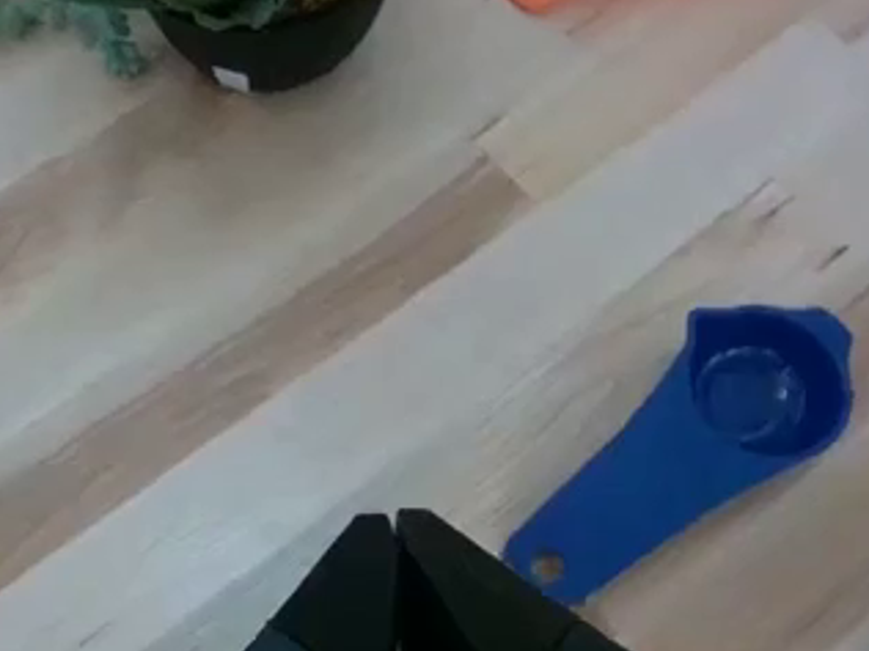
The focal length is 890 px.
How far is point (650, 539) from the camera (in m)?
0.28
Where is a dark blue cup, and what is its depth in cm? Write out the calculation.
Location: (691, 438)
Opposite edges: (583, 599), (817, 308)
Size in pixels = sqrt((817 - 583)**2 + (599 - 308)**2) = 373 px
Actual size ~ 12.5 cm
Distance from the camera = focal length * actual size / size in pixels = 890 * 12.5 / 373 = 29.8 cm
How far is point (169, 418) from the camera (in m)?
0.31
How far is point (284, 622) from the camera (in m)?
0.07
